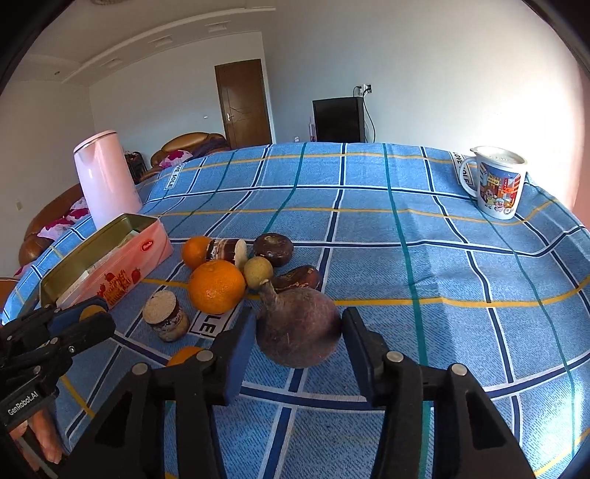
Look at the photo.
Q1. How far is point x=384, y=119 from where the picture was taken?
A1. 130.1 centimeters

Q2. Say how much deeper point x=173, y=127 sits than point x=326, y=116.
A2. 148.6 centimeters

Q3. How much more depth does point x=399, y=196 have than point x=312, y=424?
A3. 21.3 centimeters

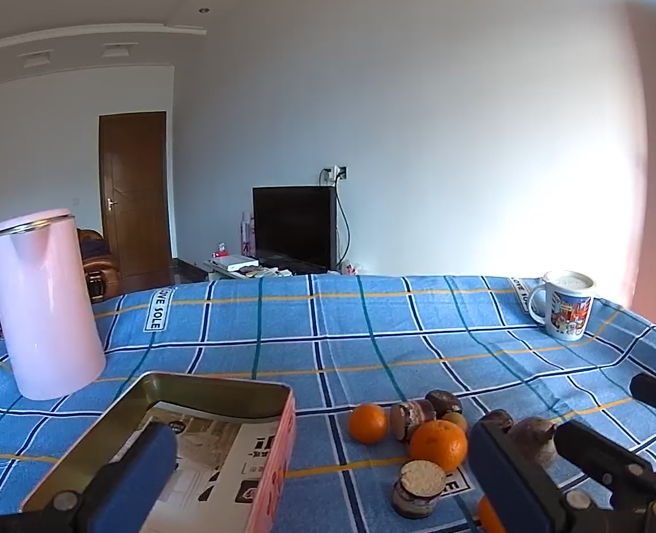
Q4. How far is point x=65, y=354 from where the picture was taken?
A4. 31.6 centimeters

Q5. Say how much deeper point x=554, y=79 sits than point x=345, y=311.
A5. 45.6 centimeters

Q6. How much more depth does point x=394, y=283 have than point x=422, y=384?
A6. 19.8 centimeters

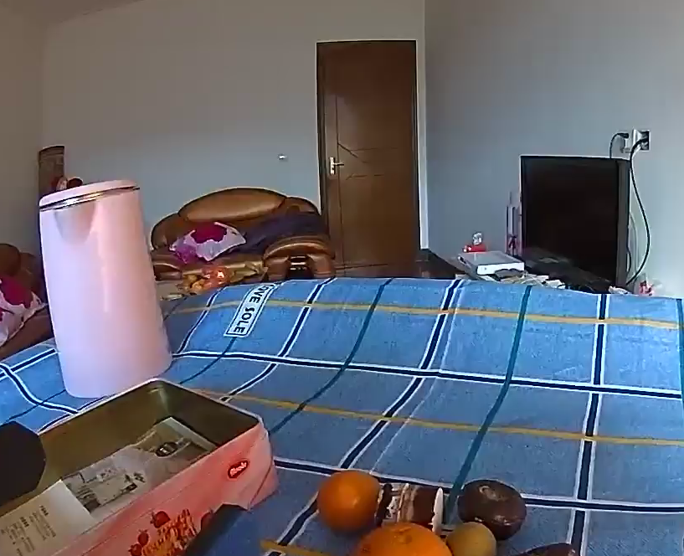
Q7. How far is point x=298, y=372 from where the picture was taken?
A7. 49.7 centimeters

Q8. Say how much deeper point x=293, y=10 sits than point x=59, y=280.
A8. 362.8 centimeters

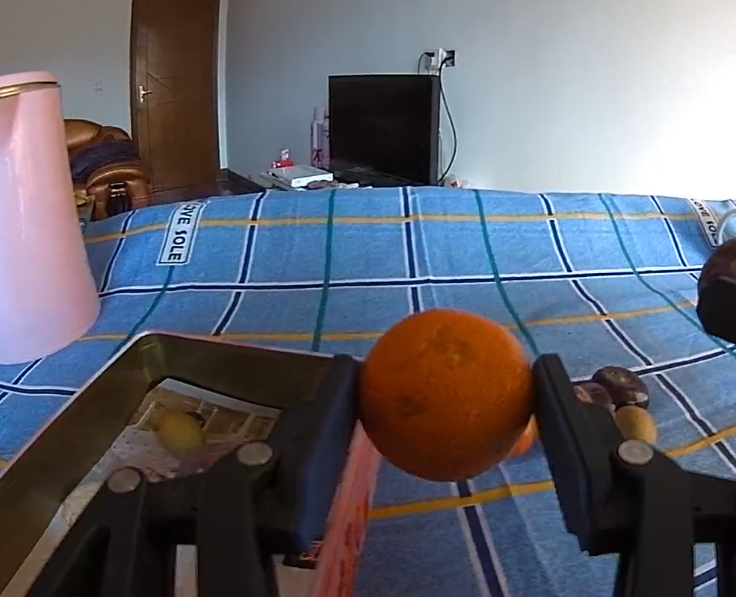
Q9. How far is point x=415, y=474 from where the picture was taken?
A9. 10.8 centimeters

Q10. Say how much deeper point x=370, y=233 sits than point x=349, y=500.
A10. 28.1 centimeters

